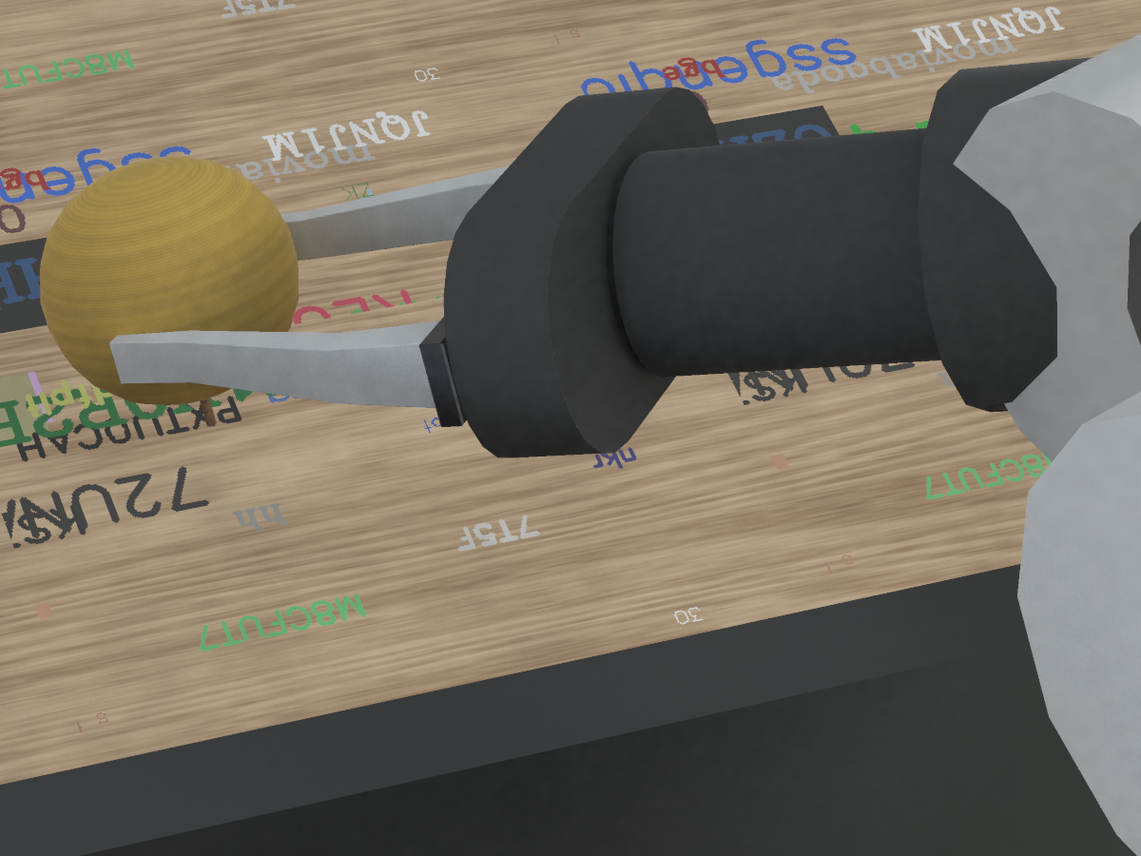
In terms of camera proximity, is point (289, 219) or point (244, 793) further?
point (289, 219)

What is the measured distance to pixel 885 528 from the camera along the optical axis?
78.86 inches

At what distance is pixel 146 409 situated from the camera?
1.985 meters

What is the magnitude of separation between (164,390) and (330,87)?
1.208 m

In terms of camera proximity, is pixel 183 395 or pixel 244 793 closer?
pixel 244 793

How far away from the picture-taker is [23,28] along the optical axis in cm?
214.8

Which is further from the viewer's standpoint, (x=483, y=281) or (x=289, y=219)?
(x=289, y=219)

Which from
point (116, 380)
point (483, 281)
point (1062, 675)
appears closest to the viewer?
point (1062, 675)

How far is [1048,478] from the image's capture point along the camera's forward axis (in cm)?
63.3

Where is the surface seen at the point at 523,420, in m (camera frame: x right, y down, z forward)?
(-0.010, -0.002, 0.886)

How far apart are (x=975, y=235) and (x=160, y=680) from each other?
3.522 feet

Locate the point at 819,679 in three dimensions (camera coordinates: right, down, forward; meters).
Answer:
(0.051, 0.052, 0.824)

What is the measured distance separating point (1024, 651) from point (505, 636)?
1.092m

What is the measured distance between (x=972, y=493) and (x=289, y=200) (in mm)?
387

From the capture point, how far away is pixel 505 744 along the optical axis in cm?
80.1

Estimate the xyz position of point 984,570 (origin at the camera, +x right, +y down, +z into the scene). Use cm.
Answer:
(20.6, 7.1, 199.4)

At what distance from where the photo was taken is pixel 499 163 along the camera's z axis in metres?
2.133

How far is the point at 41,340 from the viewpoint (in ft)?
6.578

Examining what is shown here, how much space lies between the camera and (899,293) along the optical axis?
2.869ft

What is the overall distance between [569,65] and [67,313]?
4.115 feet

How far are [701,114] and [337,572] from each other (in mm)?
996

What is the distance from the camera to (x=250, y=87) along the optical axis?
214.3 centimetres

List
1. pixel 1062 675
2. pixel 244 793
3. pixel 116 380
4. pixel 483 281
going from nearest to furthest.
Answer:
pixel 1062 675 < pixel 244 793 < pixel 483 281 < pixel 116 380
